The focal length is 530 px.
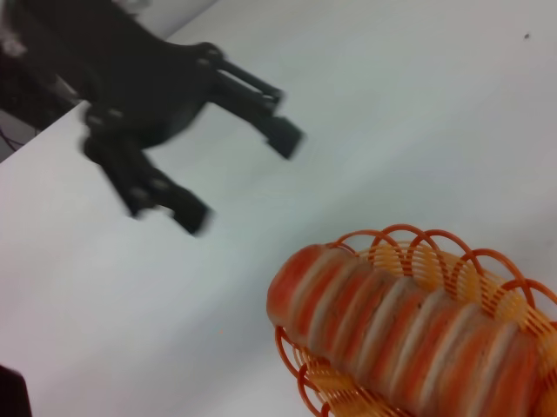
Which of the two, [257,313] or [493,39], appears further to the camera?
[493,39]

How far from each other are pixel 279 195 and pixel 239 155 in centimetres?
8.9

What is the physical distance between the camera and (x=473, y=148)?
1.280 ft

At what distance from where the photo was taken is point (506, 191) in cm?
35.1

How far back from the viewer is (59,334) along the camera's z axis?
46.3cm

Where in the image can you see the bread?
(392, 322)

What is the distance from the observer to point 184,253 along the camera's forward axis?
0.460 metres

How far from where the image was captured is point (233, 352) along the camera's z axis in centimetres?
36.5

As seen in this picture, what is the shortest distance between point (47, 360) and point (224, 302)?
0.170m

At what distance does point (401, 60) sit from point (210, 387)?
343 mm

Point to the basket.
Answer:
(435,239)

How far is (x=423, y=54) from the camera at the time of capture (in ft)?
1.627

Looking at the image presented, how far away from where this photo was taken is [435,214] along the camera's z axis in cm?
36.4

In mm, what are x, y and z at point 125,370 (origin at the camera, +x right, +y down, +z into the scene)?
(-119, 121, 399)

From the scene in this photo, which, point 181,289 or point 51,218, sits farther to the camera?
point 51,218

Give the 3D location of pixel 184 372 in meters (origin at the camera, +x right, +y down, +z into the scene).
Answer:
(-0.070, 0.114, 0.372)

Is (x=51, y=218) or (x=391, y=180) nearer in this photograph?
(x=391, y=180)

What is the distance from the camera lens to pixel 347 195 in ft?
1.362

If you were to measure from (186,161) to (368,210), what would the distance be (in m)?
0.241
